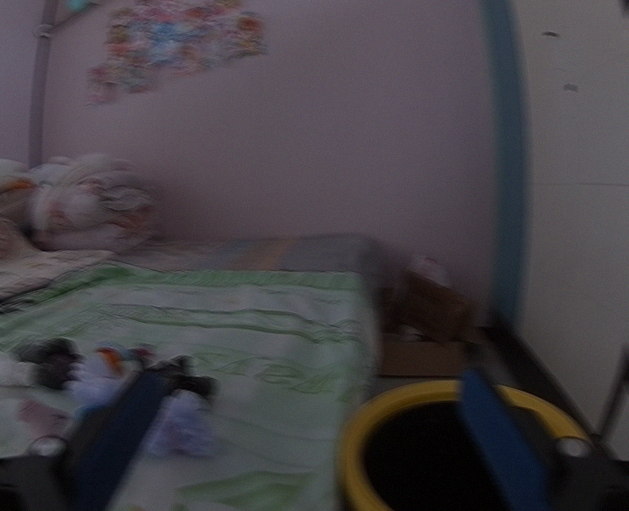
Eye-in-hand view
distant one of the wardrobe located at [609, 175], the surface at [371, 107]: The surface at [371, 107]
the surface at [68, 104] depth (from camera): 2.0m
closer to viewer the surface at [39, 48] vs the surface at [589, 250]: The surface at [589, 250]
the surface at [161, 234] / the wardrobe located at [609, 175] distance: 2.1m
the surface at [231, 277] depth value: 1.0m
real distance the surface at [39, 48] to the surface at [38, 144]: 0.8m
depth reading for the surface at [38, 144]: 2.1m
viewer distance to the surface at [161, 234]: 2.0m
